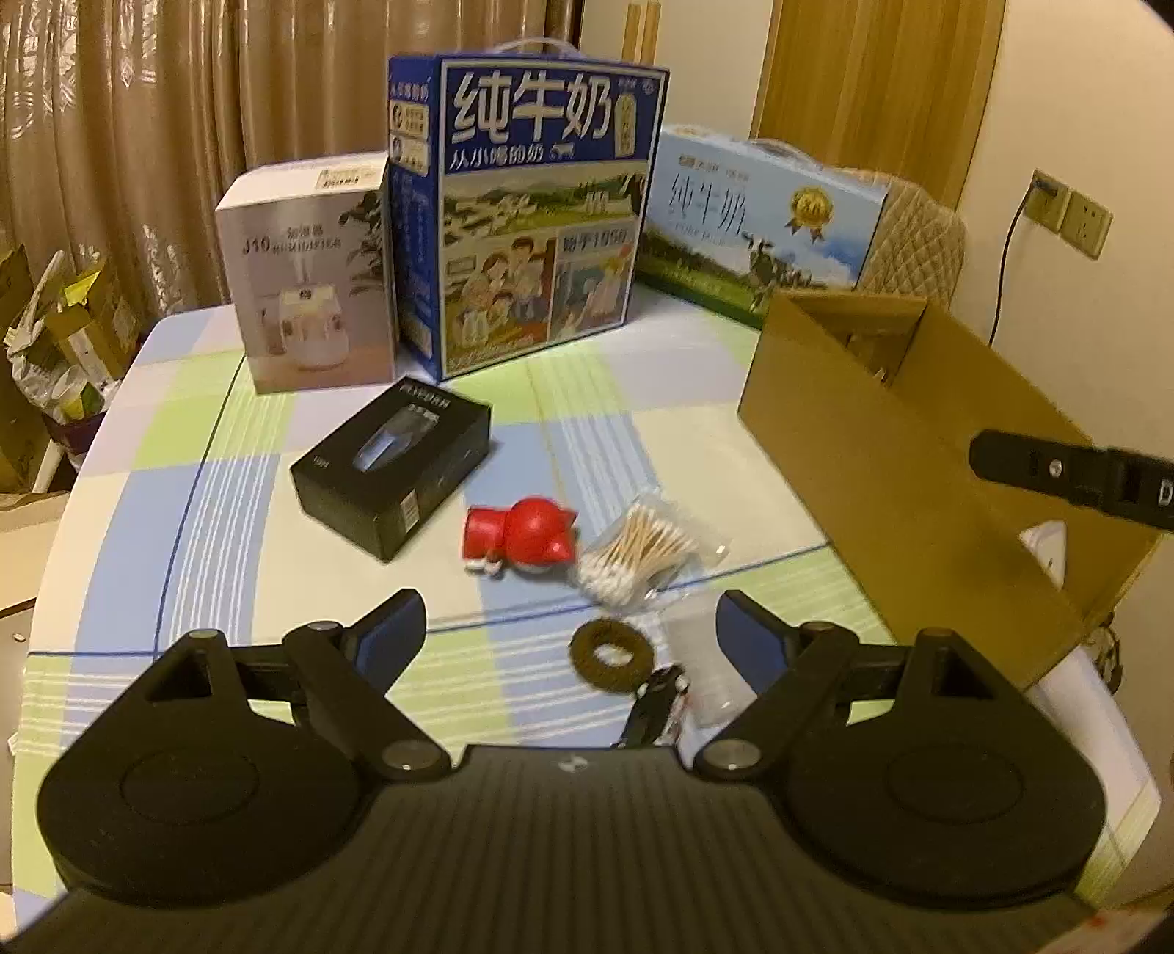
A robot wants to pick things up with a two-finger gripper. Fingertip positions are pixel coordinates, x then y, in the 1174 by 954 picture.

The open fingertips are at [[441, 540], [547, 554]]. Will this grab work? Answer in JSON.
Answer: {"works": false, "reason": "finger_hits_object"}

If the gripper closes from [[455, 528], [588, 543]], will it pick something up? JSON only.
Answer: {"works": true}

